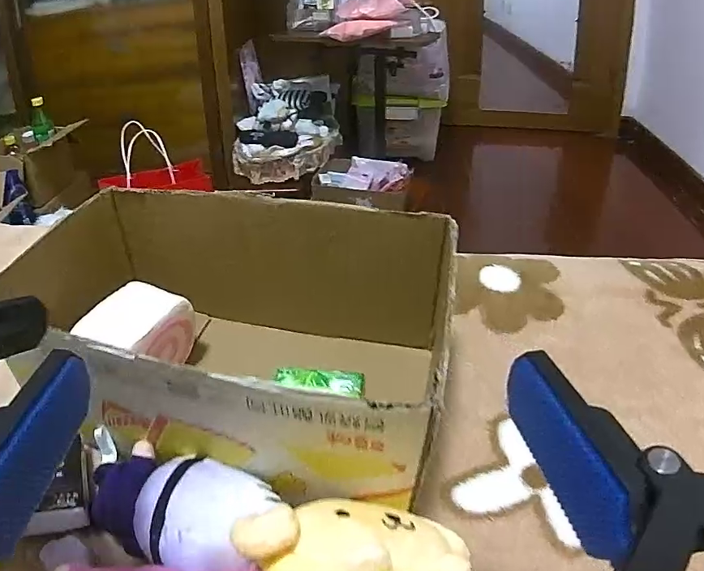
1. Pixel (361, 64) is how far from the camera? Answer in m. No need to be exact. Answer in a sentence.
Pixel (361, 64) sits 1.42 m from the camera.
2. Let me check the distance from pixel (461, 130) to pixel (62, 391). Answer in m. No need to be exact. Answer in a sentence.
The real-world distance between pixel (461, 130) and pixel (62, 391) is approximately 1.99 m.
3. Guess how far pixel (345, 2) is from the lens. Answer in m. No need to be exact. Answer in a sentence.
The range from the camera to pixel (345, 2) is 1.09 m.
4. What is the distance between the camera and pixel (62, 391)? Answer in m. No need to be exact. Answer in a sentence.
The depth of pixel (62, 391) is 0.09 m.
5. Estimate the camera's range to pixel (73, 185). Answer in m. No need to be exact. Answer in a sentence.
Relative to the camera, pixel (73, 185) sits at a depth of 1.17 m.
